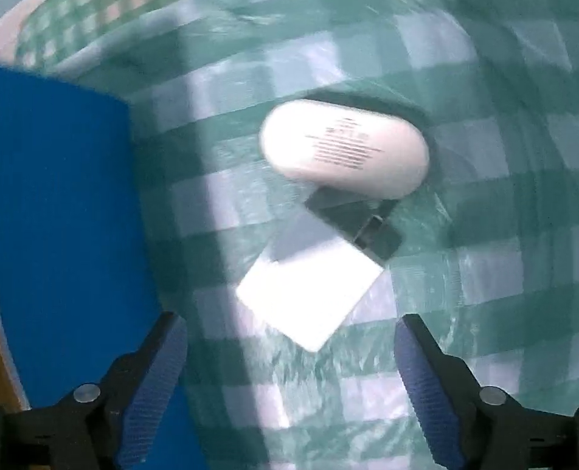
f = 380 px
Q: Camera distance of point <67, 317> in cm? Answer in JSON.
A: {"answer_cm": 13.5}
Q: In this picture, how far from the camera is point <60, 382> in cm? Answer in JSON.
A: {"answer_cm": 12.1}
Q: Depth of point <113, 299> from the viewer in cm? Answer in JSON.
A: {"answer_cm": 16.9}
